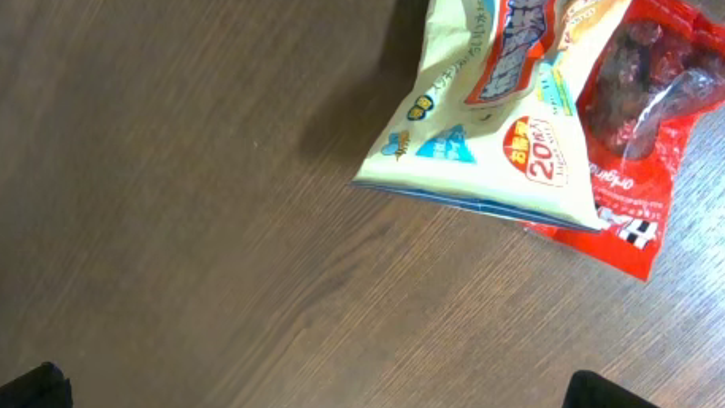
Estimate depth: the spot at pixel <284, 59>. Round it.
37 cm
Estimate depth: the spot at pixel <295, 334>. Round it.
40 cm
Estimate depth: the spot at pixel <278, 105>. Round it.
37 cm
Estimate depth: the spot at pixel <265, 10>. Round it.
36 cm
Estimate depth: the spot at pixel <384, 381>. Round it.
40 cm
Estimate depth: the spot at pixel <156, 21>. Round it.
37 cm
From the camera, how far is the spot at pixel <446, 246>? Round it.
38 cm
